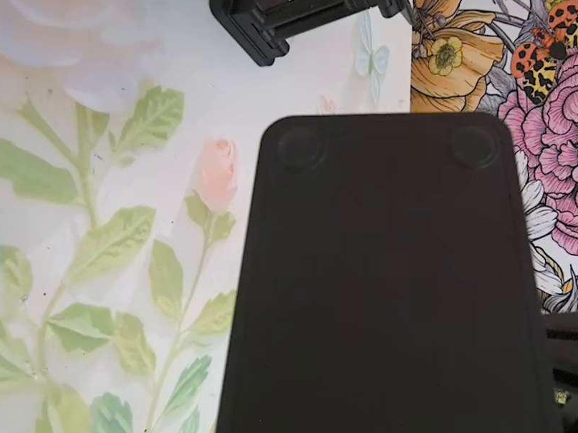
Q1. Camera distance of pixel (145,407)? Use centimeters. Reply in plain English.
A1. That's 31 cm.

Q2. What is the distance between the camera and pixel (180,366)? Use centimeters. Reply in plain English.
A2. Roughly 34 cm from the viewpoint.

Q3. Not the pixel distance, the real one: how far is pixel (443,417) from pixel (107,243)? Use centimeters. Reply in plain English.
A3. I get 23 cm.

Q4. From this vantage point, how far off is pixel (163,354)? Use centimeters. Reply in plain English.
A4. The camera is 32 cm from pixel (163,354).

